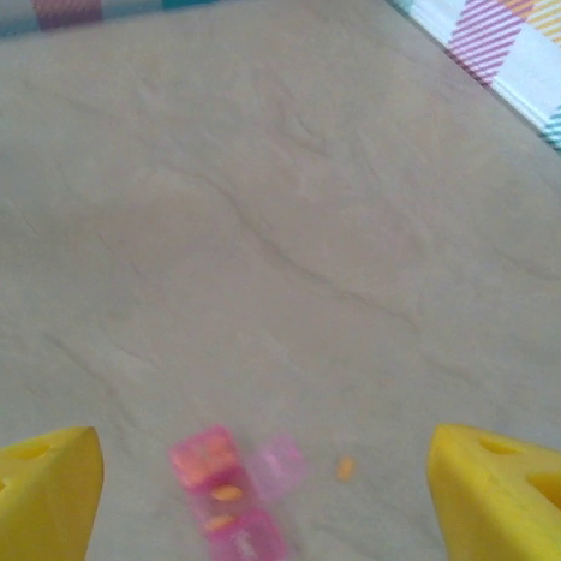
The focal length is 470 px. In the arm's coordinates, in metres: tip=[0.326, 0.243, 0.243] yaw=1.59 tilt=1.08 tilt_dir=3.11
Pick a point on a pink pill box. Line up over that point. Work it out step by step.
Pink pill box: at (228, 489)
Spot straight below the gripper: (227, 555)
Error right in the image ≈ 0.000 m
Error up in the image ≈ 0.035 m
Image right, in the arm's axes = (cos(yaw), sin(yaw)) = (cos(1.59), sin(1.59)) = (-0.019, 1.000)
Image up, in the arm's axes = (-sin(yaw), cos(yaw)) = (-1.000, -0.019)
Move = error right * image right + error up * image up = 0.000 * (-0.019, 1.000) + 0.035 * (-1.000, -0.019) = (-0.035, -0.001) m
Target = tip + move = (0.326, 0.243) + (-0.035, -0.001) = (0.291, 0.242) m
Length of the move = sqrt((-0.035)^2 + (-0.001)^2) = 0.035 m
Lined up to begin with (within 0.02 m)? 0.035 >= 0.02, so no
